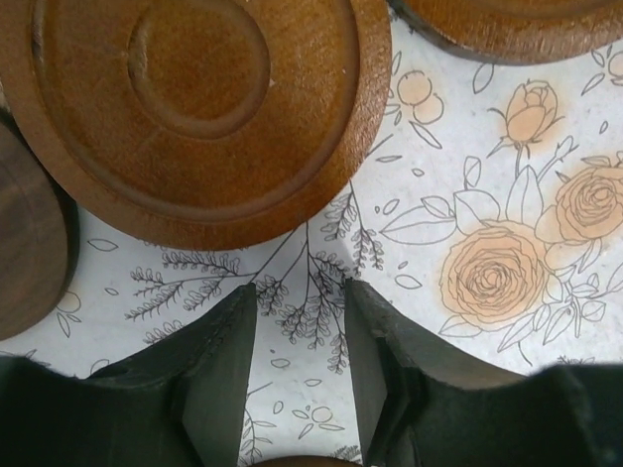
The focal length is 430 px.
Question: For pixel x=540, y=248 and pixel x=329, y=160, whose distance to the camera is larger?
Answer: pixel x=540, y=248

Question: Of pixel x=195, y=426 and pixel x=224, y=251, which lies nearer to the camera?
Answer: pixel x=195, y=426

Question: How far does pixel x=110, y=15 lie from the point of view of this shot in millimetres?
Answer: 117

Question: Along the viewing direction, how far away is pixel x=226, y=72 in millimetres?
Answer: 125

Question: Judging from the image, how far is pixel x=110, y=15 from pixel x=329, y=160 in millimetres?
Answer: 73

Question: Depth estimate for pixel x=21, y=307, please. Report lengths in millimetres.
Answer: 143

